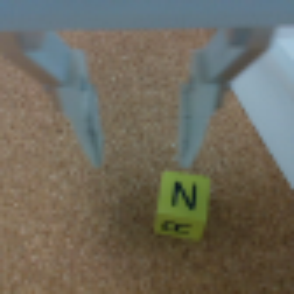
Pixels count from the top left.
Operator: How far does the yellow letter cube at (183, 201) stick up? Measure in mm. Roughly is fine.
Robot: 33 millimeters.
